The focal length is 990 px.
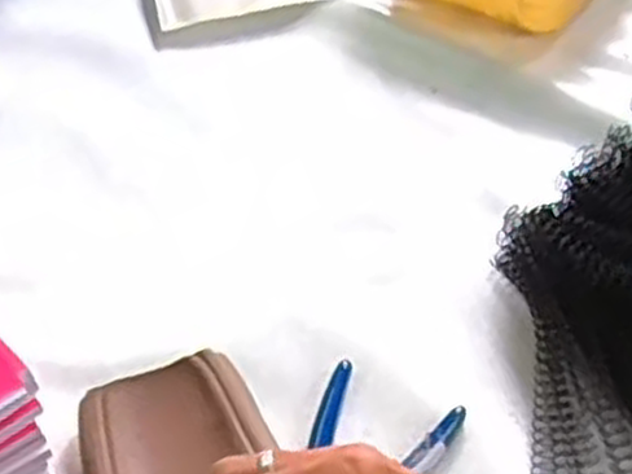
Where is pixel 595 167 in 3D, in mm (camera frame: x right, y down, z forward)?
(152, -38, 531)

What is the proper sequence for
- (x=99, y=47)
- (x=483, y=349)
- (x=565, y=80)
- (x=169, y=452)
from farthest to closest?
(x=99, y=47), (x=565, y=80), (x=483, y=349), (x=169, y=452)

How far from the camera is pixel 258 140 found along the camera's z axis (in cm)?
65.6

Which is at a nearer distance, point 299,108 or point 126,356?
point 126,356

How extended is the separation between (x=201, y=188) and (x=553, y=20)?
270 millimetres

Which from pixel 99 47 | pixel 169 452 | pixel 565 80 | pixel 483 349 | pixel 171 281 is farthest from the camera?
pixel 99 47

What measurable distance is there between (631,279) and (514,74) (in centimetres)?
23.7

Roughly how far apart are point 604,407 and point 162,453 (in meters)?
0.21

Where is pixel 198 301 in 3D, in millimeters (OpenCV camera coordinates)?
(-65, 36, 562)

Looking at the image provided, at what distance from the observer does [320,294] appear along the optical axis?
1.854 ft

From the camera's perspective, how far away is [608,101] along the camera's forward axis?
0.63 meters

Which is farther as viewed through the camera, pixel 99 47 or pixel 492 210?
pixel 99 47

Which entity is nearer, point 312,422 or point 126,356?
point 312,422

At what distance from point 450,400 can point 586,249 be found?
0.338ft

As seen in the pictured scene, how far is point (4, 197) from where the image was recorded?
0.64 m

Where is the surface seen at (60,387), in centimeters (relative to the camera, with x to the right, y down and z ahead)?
(-12.9, 7.7, 51.5)

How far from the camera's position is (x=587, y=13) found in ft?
2.30

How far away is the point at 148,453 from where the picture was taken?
0.47 meters

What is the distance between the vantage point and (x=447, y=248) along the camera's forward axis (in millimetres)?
576

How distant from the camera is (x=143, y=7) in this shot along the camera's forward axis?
758mm

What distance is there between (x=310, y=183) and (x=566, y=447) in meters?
0.25

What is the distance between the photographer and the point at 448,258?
0.57 m

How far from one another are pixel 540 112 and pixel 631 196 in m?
0.15
